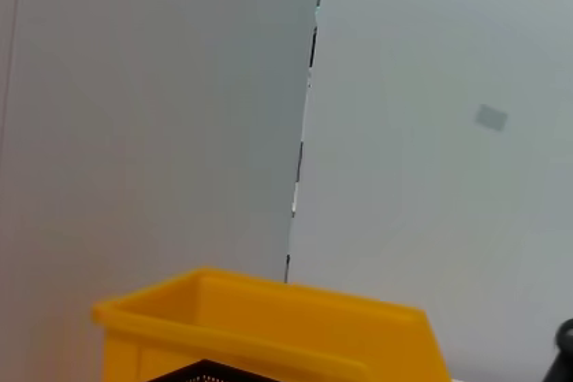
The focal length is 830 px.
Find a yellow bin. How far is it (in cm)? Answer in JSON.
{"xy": [342, 363], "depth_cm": 47.1}
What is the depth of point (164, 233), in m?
0.674
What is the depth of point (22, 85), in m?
0.522
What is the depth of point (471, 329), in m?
0.839
